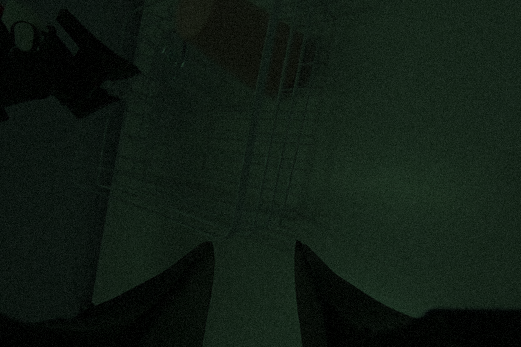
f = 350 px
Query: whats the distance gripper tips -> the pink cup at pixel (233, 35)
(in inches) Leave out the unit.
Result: 10.4
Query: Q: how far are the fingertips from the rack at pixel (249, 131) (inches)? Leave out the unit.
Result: 7.5
